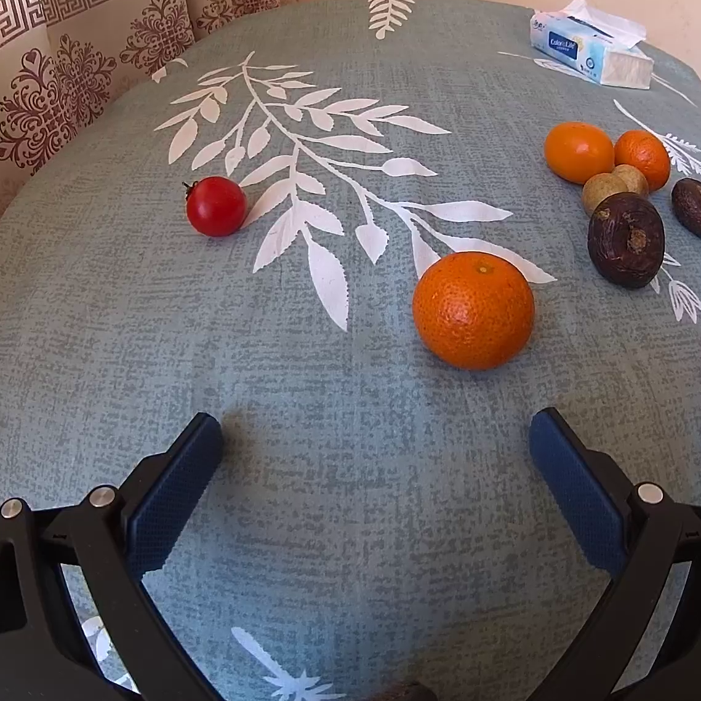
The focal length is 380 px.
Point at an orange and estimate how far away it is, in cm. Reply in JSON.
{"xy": [472, 302], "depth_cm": 10.5}
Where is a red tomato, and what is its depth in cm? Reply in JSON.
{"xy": [216, 202], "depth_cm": 15.3}
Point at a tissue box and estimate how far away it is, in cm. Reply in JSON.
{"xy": [568, 40], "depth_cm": 28.5}
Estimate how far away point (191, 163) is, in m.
0.202
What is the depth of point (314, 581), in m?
0.083
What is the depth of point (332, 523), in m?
0.094
